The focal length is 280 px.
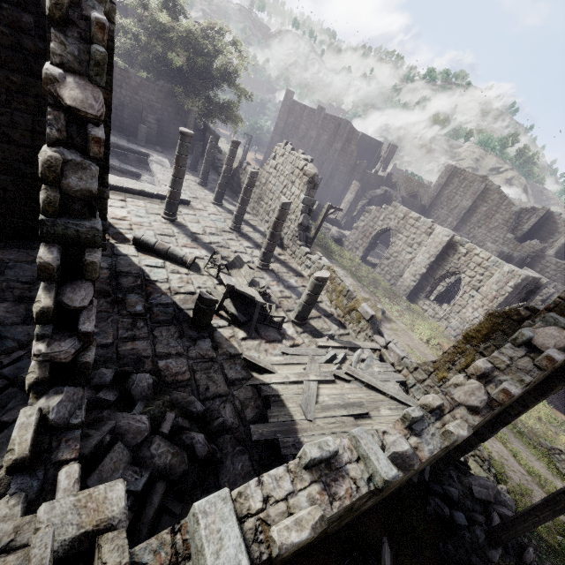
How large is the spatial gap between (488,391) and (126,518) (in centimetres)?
620

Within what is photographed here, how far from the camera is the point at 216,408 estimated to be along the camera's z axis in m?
6.52

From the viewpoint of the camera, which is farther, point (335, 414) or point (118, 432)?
point (335, 414)

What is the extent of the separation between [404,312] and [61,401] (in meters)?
20.2

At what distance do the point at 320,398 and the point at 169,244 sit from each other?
7.78 m

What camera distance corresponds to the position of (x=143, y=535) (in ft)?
13.1

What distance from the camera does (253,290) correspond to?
10758 millimetres

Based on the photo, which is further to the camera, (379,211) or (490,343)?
(379,211)

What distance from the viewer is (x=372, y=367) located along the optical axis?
8.95 m

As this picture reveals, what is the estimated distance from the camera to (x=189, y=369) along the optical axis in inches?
279

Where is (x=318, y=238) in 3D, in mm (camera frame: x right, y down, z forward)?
(3459, -4227, 27328)

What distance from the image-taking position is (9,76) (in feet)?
21.8

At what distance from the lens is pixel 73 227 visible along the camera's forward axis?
416cm

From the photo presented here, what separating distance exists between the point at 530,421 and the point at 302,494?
16.7 metres

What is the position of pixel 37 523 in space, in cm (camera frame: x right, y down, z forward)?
(-207, 204, 239)

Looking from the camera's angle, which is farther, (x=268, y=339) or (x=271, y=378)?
(x=268, y=339)

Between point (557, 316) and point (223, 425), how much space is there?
7639 mm

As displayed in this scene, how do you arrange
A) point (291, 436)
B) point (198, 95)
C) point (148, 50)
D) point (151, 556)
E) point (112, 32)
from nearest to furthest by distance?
point (151, 556)
point (291, 436)
point (112, 32)
point (148, 50)
point (198, 95)

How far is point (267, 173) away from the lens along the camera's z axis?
18.0 m

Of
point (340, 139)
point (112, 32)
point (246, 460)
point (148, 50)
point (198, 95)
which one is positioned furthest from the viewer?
point (340, 139)

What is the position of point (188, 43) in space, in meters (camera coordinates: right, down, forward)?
(-7.63, -19.38, 22.92)

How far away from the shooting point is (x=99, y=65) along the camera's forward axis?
13.4ft

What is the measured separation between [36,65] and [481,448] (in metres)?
17.5
